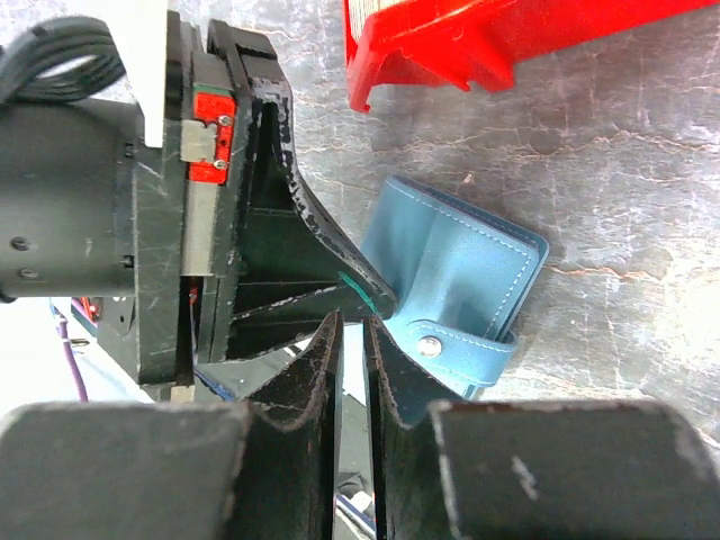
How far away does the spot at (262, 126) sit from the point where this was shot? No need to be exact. 11 centimeters
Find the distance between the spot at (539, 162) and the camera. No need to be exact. 18 centimeters
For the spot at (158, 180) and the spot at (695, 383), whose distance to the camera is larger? The spot at (695, 383)
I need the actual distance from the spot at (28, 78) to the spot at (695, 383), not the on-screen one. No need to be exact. 22 centimeters
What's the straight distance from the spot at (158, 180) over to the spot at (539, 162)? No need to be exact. 14 centimeters
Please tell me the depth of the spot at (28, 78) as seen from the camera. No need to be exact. 10 centimeters
